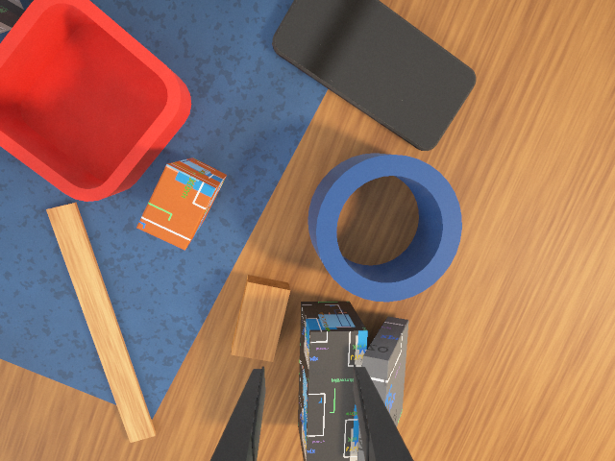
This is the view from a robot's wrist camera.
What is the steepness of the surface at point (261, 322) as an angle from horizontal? approx. 0 deg
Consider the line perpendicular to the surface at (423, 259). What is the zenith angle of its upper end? approx. 90 deg
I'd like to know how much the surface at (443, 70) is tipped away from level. approx. 0 deg
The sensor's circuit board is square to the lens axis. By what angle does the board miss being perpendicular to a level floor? approx. 77 deg
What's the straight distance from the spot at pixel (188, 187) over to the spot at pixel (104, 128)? approx. 13.1cm
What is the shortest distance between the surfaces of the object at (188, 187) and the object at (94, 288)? approx. 6.6cm
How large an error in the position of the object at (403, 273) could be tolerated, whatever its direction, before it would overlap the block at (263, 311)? approx. 3.2cm
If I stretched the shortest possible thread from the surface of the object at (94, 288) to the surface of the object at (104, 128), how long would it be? approx. 1.7cm
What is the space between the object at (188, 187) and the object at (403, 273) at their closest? approx. 6.7cm
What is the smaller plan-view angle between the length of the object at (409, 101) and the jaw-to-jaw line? approx. 33 deg
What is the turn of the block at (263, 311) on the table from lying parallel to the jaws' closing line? approx. 75 deg
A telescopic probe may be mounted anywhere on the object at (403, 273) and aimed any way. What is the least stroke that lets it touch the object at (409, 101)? approx. 1.2cm
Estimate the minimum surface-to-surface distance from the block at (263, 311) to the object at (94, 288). approx. 8.0cm
